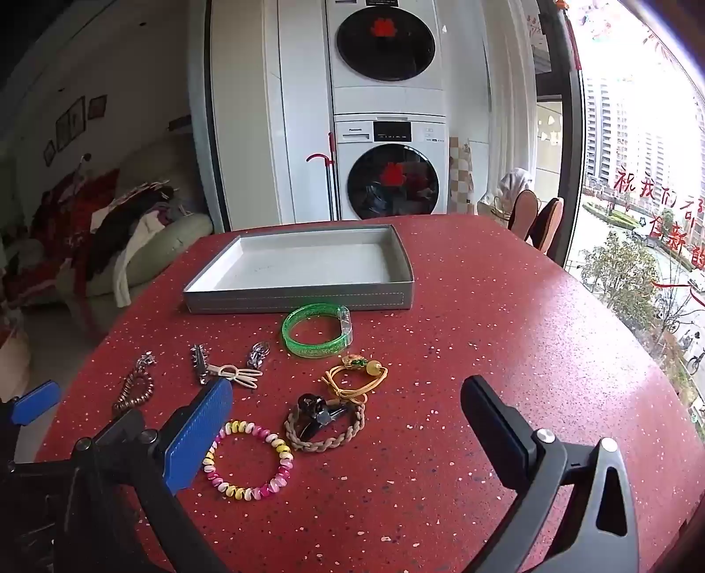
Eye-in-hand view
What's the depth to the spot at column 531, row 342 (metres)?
About 0.240 m.
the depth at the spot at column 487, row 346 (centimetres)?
About 24.6 cm.
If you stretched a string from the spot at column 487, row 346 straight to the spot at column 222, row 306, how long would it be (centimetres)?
About 30.8 cm.
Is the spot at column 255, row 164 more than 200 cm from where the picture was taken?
No.
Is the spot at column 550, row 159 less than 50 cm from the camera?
No.
